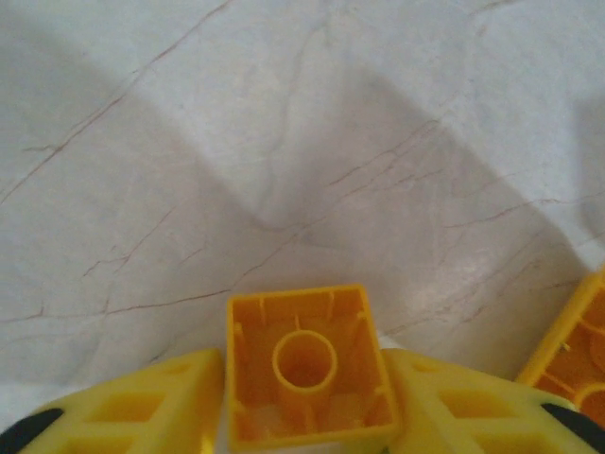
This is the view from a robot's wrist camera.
camera range to pixel (x=245, y=218) ... 9.0 centimeters
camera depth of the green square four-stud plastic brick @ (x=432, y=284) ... not in view
pixel (x=43, y=167) ↔ pixel (x=52, y=58) distance ... 2.4 centimeters
yellow-orange brick position in the image ... (x=302, y=355)
